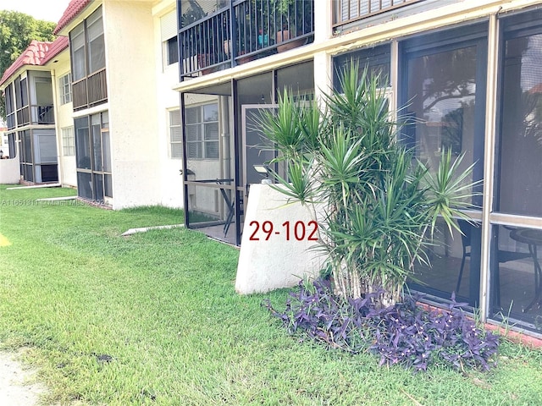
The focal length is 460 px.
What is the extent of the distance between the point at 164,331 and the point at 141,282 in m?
1.51

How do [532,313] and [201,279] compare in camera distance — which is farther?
[201,279]

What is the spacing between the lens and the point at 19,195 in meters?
15.4

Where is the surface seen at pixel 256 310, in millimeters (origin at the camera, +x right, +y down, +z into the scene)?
(-139, 1012, 4324)

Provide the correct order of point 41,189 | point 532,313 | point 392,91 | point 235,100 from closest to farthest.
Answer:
point 532,313
point 392,91
point 235,100
point 41,189

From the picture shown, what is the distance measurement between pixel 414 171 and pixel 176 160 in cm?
822

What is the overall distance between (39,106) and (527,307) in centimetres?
2090

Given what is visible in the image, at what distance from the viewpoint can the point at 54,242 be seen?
24.9 feet

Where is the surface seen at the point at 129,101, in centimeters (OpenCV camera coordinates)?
(-354, -255, 1152)

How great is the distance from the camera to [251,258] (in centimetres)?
478

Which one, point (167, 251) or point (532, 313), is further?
point (167, 251)

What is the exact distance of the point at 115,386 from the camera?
9.78 ft

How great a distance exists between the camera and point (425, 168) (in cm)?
361

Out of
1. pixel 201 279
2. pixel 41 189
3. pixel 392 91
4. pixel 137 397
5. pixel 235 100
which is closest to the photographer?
pixel 137 397

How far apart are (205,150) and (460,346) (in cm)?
735

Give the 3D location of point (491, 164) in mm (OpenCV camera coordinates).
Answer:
(1725, -301, 3609)

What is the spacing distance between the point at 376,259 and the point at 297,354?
3.28ft

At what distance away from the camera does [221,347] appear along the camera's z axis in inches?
139

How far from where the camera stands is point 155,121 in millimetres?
11891

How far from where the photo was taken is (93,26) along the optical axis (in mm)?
12102

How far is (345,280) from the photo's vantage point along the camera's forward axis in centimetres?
399

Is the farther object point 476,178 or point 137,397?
point 476,178

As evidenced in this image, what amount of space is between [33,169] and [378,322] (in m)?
20.1
